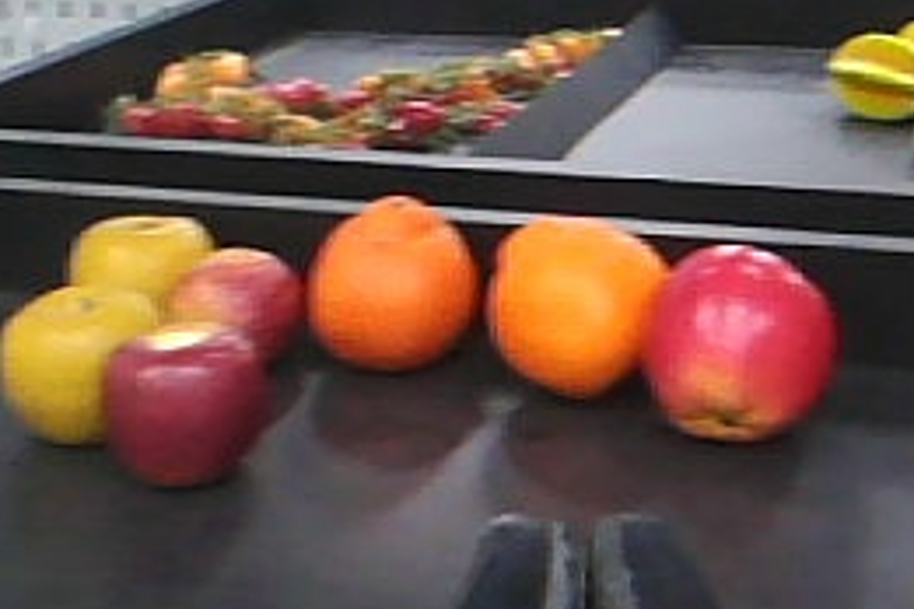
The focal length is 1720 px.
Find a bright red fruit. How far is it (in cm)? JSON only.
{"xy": [744, 337], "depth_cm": 82.3}
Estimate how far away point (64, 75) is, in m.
1.459
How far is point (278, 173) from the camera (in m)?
1.139
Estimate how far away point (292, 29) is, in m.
1.849
